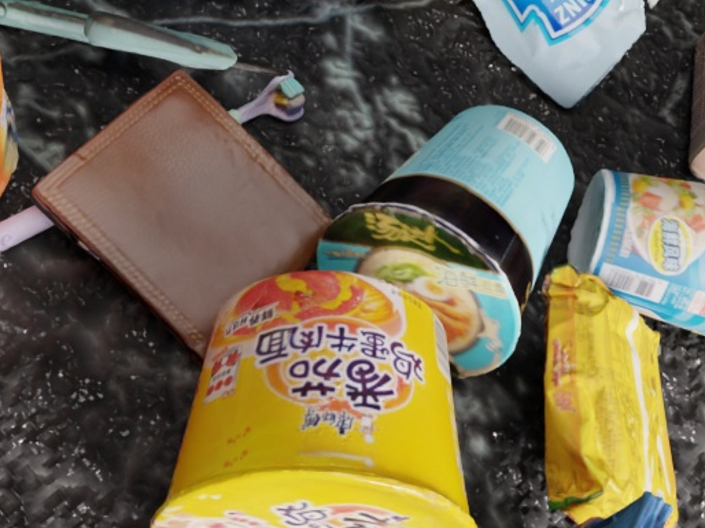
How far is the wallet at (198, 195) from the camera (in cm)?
62.6
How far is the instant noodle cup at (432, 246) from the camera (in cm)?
65.8
